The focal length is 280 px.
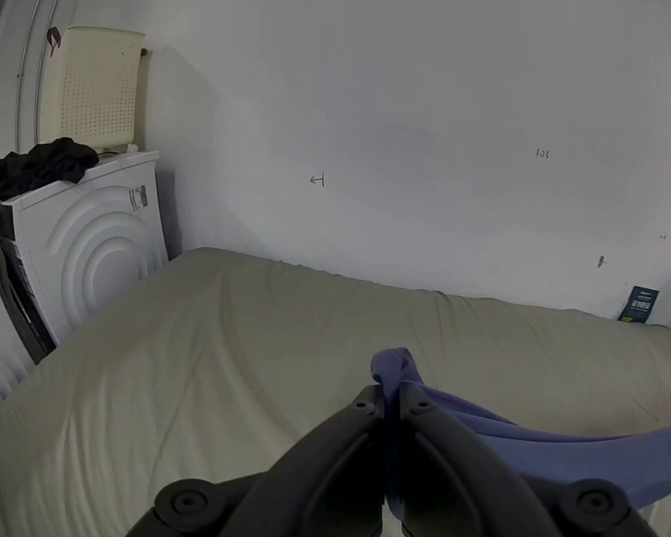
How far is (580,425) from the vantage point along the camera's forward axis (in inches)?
13.61

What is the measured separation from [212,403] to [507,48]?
1.068 m

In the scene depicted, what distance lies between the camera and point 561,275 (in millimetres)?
729

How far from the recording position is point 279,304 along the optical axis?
70.7cm

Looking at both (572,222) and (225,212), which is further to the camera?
(225,212)

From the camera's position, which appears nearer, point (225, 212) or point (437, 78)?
point (437, 78)

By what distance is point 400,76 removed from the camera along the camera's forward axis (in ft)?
2.128

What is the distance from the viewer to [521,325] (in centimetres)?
66.0

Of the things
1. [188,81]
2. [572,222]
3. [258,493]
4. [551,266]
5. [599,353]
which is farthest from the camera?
[188,81]

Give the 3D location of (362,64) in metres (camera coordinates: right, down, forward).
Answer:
(0.051, -0.576, 0.662)

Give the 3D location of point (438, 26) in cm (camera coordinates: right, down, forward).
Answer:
(24.5, -67.0, 54.8)

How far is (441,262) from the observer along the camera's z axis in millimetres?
844

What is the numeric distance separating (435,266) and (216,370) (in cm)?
68.5

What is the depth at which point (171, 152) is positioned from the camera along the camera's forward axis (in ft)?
3.191

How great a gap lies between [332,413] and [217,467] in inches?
8.15

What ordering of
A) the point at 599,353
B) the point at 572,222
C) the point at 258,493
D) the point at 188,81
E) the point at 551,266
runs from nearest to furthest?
the point at 258,493, the point at 599,353, the point at 572,222, the point at 551,266, the point at 188,81

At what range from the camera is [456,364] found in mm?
538

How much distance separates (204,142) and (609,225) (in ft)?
4.700

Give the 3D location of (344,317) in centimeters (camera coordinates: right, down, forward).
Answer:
(2.0, 11.8, 68.2)

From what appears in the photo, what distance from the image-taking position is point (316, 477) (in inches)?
2.22

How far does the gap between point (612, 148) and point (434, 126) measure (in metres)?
0.578

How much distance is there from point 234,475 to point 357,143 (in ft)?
2.689

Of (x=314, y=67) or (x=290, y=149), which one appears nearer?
(x=314, y=67)
